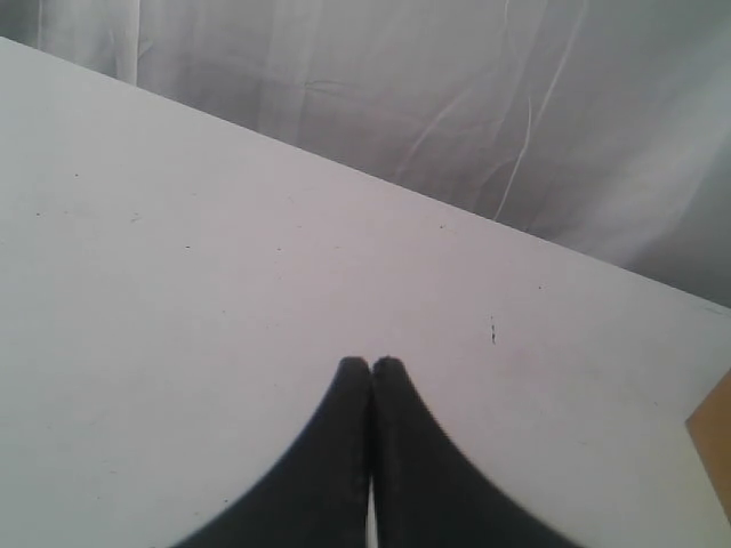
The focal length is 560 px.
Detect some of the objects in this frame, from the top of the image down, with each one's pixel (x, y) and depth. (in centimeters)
- white curtain: [601, 129]; 74.5 cm
- brown cardboard box: [709, 427]; 45.5 cm

